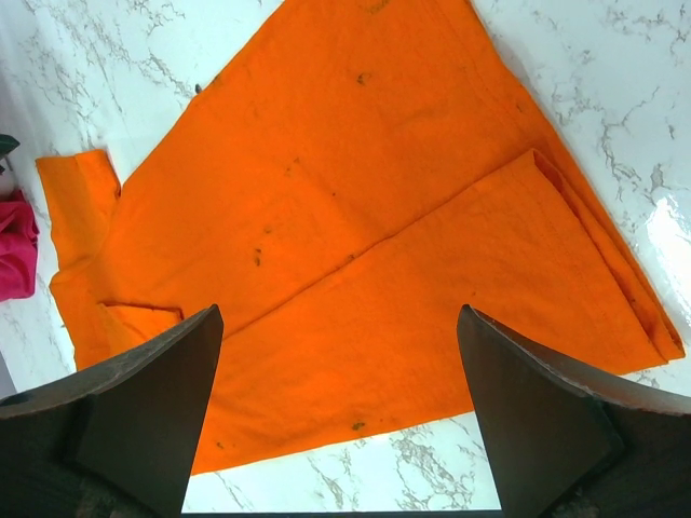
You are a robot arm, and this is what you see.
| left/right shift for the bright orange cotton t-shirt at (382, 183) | Right: 3 cm. |
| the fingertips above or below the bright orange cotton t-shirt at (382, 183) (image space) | Below. |
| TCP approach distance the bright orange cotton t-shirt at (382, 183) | 14 cm. |
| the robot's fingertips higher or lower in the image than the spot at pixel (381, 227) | Lower. |
